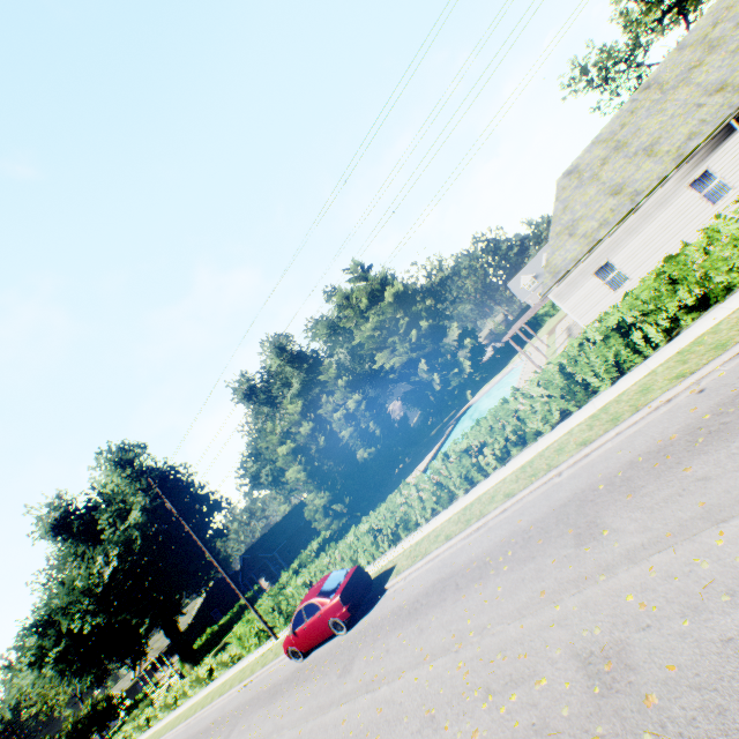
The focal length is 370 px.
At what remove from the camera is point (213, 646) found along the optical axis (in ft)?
157

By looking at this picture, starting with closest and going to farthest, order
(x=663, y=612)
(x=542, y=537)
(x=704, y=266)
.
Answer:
1. (x=663, y=612)
2. (x=542, y=537)
3. (x=704, y=266)

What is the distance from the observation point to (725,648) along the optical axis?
12.0ft

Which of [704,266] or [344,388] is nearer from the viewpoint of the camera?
[704,266]

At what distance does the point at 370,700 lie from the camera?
26.5 ft

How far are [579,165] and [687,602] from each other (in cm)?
2456

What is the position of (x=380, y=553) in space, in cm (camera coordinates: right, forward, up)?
(50, 1694, -844)

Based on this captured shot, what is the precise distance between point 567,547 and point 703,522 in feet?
7.98

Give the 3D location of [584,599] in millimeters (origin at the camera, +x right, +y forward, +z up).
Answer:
(3249, 5574, -3475)

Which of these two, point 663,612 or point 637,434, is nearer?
point 663,612

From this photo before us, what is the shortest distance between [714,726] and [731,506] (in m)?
2.74

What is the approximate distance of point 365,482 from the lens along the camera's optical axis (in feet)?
120

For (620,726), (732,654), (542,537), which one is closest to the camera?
(732,654)

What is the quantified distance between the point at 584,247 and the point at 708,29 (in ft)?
39.4

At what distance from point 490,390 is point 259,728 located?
35.3m

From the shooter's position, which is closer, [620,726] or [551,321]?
[620,726]

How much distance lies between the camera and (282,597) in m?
20.8

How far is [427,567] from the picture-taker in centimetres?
1178

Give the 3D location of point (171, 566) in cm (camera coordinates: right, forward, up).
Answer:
(-1799, 3356, -1788)

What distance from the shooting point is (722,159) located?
1606cm

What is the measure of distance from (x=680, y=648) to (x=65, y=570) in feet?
168

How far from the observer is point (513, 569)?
7.78 metres

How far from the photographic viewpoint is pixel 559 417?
13453mm
